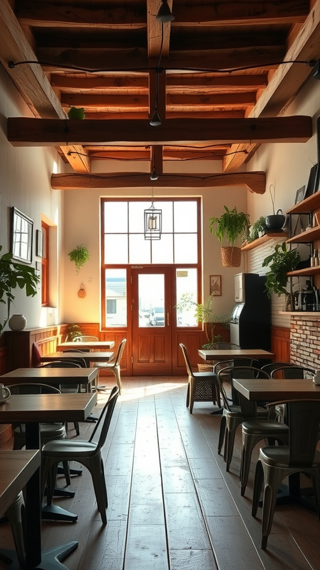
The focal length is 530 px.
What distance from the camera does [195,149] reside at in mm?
10121

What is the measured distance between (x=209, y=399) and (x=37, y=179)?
4.19 m

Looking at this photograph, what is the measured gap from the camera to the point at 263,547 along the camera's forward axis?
9.66ft

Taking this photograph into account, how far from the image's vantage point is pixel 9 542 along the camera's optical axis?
122 inches

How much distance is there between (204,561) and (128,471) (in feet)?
5.55

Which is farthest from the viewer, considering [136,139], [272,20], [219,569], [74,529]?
[136,139]

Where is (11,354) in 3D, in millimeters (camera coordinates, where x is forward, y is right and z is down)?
(6356, -1797, 839)

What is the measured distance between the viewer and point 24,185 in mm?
7245

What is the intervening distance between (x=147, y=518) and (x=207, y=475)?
3.24ft

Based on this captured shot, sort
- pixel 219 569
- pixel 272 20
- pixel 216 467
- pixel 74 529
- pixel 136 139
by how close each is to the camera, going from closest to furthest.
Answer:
1. pixel 219 569
2. pixel 74 529
3. pixel 216 467
4. pixel 272 20
5. pixel 136 139

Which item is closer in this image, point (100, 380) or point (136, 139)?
point (136, 139)

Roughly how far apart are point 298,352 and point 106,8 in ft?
15.0

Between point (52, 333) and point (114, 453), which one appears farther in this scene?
point (52, 333)

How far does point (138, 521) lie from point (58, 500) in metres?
0.73

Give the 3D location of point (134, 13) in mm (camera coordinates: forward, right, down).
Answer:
(5457, -261, -2822)

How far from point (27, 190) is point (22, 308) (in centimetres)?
167

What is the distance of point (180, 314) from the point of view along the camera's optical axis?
10681 mm

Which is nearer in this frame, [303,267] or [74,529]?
[74,529]

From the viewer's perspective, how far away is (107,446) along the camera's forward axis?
17.0 feet

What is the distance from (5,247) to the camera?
6277mm

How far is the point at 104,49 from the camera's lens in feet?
20.3

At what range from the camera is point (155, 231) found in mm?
8554

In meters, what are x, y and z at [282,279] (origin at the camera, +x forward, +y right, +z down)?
(6.74, 1.56, -0.07)
